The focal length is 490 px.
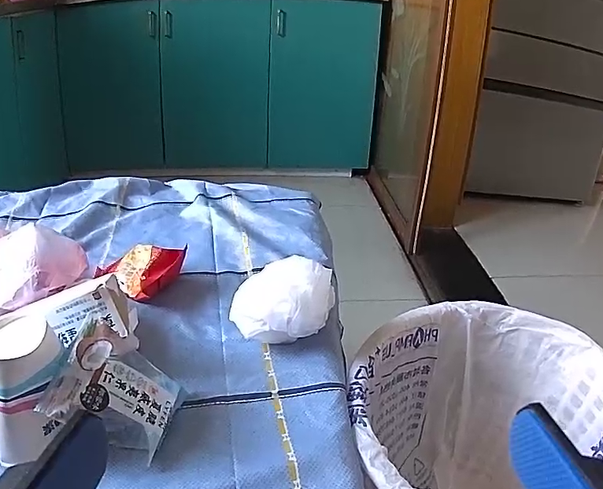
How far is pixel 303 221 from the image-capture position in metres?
0.573

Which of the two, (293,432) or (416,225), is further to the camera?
(416,225)

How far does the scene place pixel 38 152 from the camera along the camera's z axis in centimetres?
155.8

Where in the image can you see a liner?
(501, 440)

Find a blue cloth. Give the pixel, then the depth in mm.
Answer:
[225,472], 276 mm

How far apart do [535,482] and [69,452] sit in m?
0.104

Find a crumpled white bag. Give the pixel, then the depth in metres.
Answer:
(284, 299), 0.363 metres

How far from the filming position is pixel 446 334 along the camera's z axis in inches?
18.15

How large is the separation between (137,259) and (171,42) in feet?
4.961

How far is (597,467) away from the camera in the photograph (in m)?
0.077

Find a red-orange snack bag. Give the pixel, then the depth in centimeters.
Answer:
[150,267], 42.5 centimeters

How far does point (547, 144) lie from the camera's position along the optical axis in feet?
5.996

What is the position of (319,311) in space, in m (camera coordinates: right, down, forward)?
(0.014, 0.052, 0.370)

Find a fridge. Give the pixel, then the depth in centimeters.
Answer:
[564, 0], 152.6 centimeters

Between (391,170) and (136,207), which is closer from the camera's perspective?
(136,207)

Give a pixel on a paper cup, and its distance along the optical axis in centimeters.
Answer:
(20, 385), 23.7 centimeters

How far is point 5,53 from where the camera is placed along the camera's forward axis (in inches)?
48.59

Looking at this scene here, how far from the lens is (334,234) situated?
5.301 feet

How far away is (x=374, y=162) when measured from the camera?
1.978 m

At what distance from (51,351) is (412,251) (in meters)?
1.338

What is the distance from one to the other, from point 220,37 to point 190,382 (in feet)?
5.375

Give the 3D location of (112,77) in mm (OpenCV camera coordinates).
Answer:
(-741, -662, 1722)

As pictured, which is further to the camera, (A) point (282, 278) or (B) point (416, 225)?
(B) point (416, 225)
